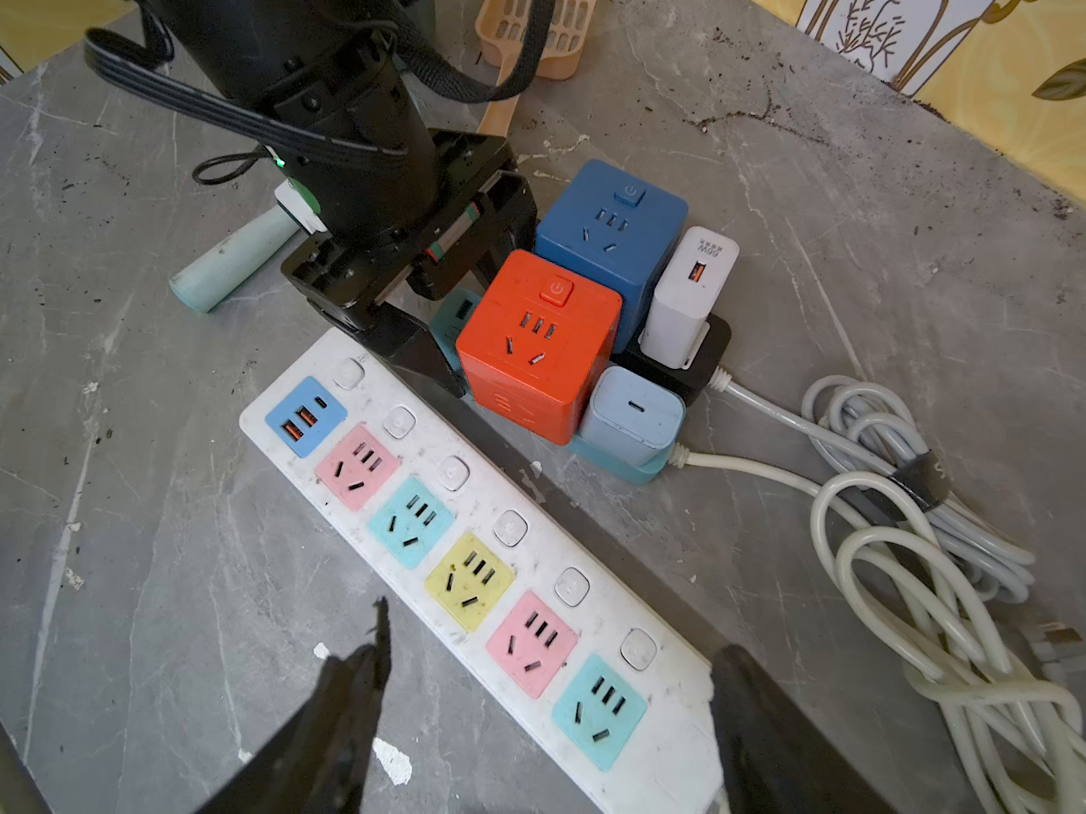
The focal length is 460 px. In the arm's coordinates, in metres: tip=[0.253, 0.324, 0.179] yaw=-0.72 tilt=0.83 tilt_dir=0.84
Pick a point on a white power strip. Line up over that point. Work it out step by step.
White power strip: at (463, 558)
Going straight down, the gripper lands at: (539, 629)
Offset right in the picture ~ -0.039 m
Offset up in the picture ~ 0.031 m
Picture right, in the arm's axes = (cos(yaw), sin(yaw)) = (cos(-0.72), sin(-0.72)) = (0.752, -0.659)
Picture up, in the arm's axes = (-sin(yaw), cos(yaw)) = (0.659, 0.752)
Move = offset right * picture right + offset up * picture up = -0.039 * (0.752, -0.659) + 0.031 * (0.659, 0.752) = (-0.009, 0.049) m
New position = tip + move = (0.253, 0.324) + (-0.009, 0.049) = (0.244, 0.373) m
Length of the move = sqrt((-0.009)**2 + 0.049**2) = 0.050 m
Lined up already (within 0.02 m)? 0.050 >= 0.02, so no
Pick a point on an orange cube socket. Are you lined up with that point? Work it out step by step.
Orange cube socket: at (541, 346)
Going straight down, the gripper lands at: (539, 629)
Offset right in the picture ~ 0.000 m
Offset up in the picture ~ 0.111 m
Picture right, in the arm's axes = (cos(yaw), sin(yaw)) = (cos(-0.72), sin(-0.72)) = (0.752, -0.659)
Picture up, in the arm's axes = (-sin(yaw), cos(yaw)) = (0.659, 0.752)
Move = offset right * picture right + offset up * picture up = 0.000 * (0.752, -0.659) + 0.111 * (0.659, 0.752) = (0.073, 0.083) m
New position = tip + move = (0.253, 0.324) + (0.073, 0.083) = (0.326, 0.407) m
Length of the move = sqrt(0.073**2 + 0.083**2) = 0.111 m
Lined up (within 0.02 m)? 0.111 >= 0.02, so no
